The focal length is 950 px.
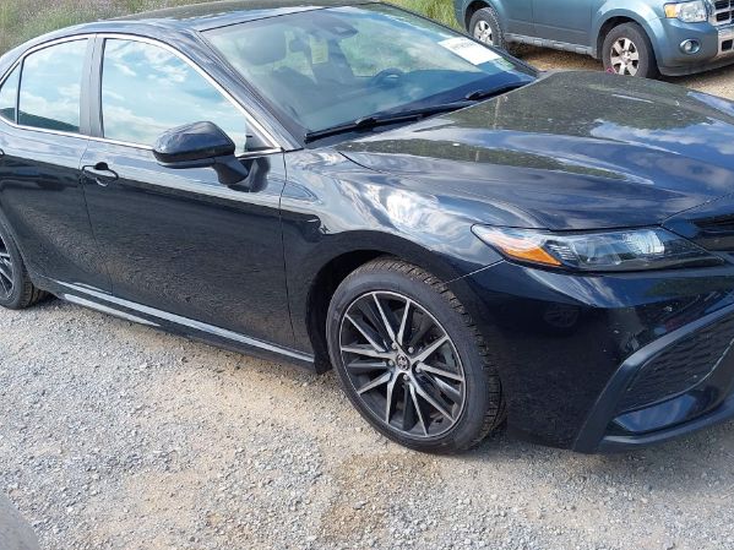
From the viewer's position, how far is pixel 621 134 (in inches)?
142

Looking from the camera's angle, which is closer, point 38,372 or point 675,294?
point 675,294

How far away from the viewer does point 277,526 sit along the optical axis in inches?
135

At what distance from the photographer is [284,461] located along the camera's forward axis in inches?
151

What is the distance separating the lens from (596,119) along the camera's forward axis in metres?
3.78

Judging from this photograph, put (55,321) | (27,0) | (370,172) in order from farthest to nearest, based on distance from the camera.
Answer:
1. (27,0)
2. (55,321)
3. (370,172)

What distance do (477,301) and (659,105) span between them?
1.41 metres

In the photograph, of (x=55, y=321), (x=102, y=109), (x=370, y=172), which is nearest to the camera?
(x=370, y=172)

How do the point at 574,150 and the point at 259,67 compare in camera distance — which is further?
the point at 259,67

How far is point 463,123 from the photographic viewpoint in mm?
3876

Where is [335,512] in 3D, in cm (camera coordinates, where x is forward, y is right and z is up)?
(345, -11, -85)

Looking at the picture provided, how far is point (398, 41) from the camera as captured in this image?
4.55 metres

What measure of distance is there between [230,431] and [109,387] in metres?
0.88

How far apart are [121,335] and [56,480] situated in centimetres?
145

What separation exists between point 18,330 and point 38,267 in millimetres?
534

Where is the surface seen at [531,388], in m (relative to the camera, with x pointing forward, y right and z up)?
(3.18, 0.55, -0.38)

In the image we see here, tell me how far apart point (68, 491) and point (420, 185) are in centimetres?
188

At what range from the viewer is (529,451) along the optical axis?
3.63 metres

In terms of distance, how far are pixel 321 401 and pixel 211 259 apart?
31.3 inches

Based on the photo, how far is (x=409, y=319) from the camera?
11.3ft

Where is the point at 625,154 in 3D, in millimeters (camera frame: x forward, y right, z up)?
(3396, 928, 431)

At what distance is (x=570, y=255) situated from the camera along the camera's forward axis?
120 inches

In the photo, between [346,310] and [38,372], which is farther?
[38,372]
